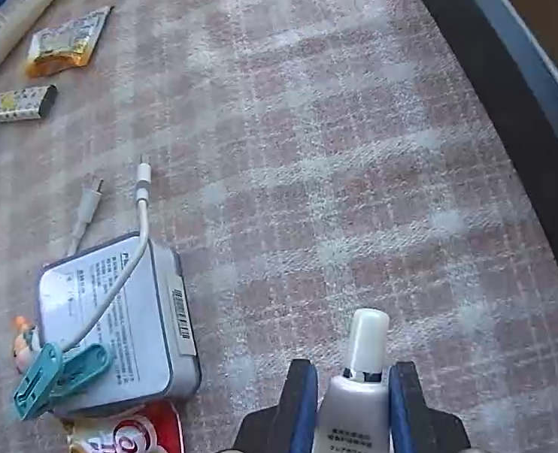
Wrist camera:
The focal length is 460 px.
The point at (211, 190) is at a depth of 210 millimeters.
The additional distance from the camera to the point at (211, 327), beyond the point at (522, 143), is 31 millimeters.
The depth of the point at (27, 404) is 160 millimeters.
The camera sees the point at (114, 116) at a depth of 242 millimeters.
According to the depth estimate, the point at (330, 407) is 114 millimeters from the camera.
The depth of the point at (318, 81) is 213 millimeters.
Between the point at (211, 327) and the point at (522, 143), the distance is 146 millimeters.
